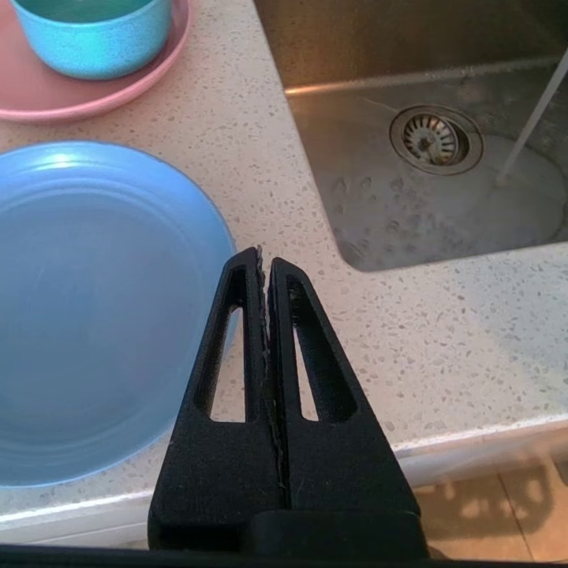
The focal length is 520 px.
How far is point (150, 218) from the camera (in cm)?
31.4
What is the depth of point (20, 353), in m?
0.284
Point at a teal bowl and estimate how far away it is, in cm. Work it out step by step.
Pixel: (94, 38)
Opposite edges: (28, 39), (166, 39)
Span in the image = 166 − 28 = 138 px
Real span ≈ 9.5 cm
Distance = focal length × real span ÷ span in the image = 520 × 9.5 ÷ 138 = 35.8 cm
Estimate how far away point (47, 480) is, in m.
0.233
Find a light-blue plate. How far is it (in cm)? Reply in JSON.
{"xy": [38, 286], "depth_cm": 30.1}
